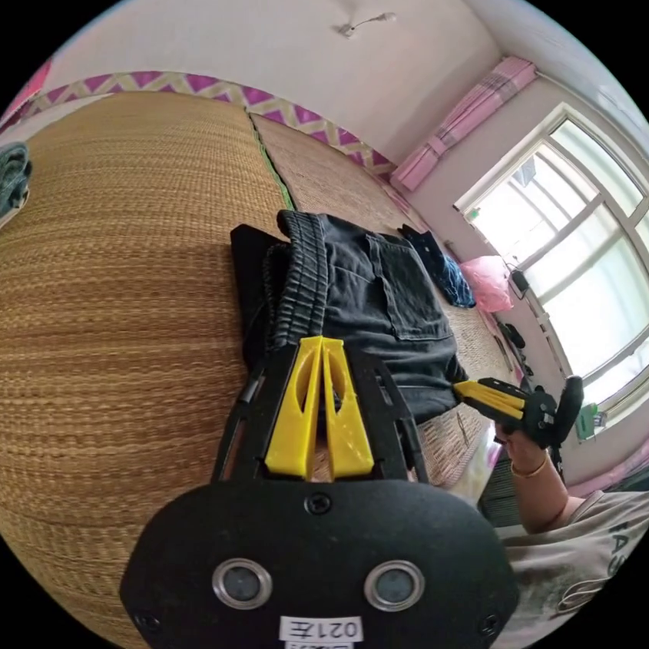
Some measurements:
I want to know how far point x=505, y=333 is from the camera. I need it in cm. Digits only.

122

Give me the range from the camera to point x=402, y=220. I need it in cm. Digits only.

105

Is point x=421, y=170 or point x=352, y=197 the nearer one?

point x=352, y=197

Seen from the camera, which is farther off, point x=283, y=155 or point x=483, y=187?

point x=483, y=187

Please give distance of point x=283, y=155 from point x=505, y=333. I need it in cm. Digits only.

169

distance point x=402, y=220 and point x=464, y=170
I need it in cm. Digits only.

123

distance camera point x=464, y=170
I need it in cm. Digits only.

141

